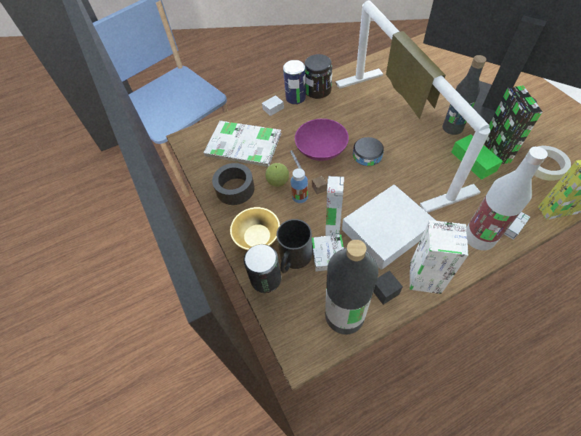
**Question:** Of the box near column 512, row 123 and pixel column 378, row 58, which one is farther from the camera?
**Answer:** Pixel column 378, row 58.

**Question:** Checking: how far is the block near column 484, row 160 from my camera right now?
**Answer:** Around 1030 mm.

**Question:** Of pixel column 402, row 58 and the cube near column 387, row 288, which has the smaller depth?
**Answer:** The cube near column 387, row 288.

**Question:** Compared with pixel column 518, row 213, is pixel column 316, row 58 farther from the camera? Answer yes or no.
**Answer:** Yes.

